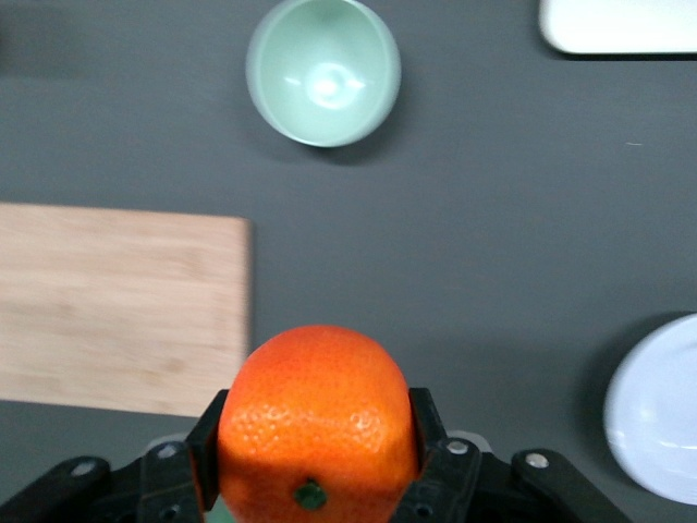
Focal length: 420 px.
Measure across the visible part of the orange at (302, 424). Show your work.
True size ~ 5.8 cm
Edge pixels: (220, 424), (412, 424)
Size in the image = 412 - 220 = 192 px
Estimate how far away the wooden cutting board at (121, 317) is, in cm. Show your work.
True size ~ 23.7 cm
Edge pixels: (116, 408), (128, 211)
Size in the image = sqrt((128 - 116)**2 + (408 - 211)**2) = 197 px
Distance = focal length * true size / size in the image = 420 * 23.7 / 197 = 50.5 cm
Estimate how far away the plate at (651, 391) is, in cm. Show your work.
True size ~ 17.3 cm
Edge pixels: (650, 333), (650, 490)
Size in the image = 490 - 333 = 157 px
Distance = focal length * true size / size in the image = 420 * 17.3 / 157 = 46.3 cm
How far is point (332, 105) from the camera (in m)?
0.432
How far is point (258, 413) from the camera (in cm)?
11.8
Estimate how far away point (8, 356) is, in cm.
50.1
